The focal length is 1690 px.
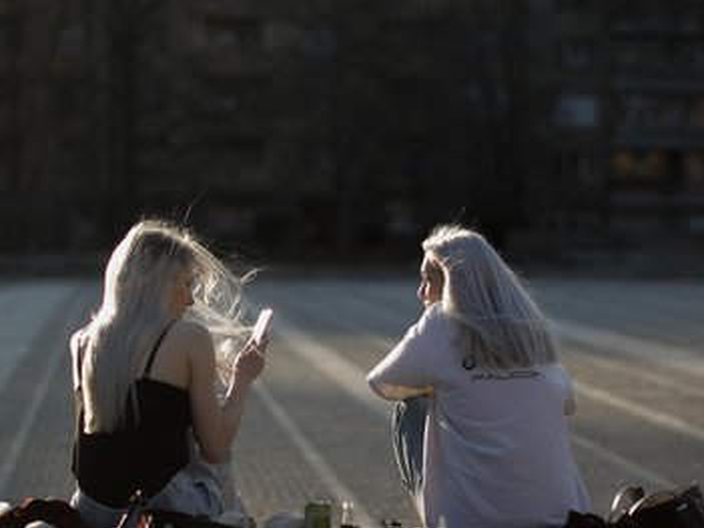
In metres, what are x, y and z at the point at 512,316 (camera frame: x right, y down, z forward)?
(0.63, 0.20, 6.62)

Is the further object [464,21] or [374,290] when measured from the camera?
[464,21]

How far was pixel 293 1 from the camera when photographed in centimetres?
5612

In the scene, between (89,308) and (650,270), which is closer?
(89,308)

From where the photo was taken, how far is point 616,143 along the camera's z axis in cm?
7717

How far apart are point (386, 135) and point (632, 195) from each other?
2283 centimetres

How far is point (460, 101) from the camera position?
193ft

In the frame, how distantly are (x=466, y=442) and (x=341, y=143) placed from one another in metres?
49.5

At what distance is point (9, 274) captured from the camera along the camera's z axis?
1635 inches

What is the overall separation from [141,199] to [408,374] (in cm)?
5362

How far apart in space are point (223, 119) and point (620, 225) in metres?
26.0

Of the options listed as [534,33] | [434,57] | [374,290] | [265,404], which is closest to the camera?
[265,404]

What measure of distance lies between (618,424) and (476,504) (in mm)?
6464

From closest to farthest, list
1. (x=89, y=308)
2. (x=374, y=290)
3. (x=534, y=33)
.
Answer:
1. (x=89, y=308)
2. (x=374, y=290)
3. (x=534, y=33)

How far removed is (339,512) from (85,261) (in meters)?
33.5

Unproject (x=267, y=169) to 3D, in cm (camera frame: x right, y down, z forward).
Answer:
(-356, -399, 7132)

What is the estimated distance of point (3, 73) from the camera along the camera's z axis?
6130cm

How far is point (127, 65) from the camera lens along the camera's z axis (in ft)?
157

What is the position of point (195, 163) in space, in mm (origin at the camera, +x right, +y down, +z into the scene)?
(-5929, -3800, 63849)

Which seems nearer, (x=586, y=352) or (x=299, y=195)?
(x=586, y=352)

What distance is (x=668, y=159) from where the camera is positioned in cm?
7810

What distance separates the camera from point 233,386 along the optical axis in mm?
6493

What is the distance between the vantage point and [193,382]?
6.42 m
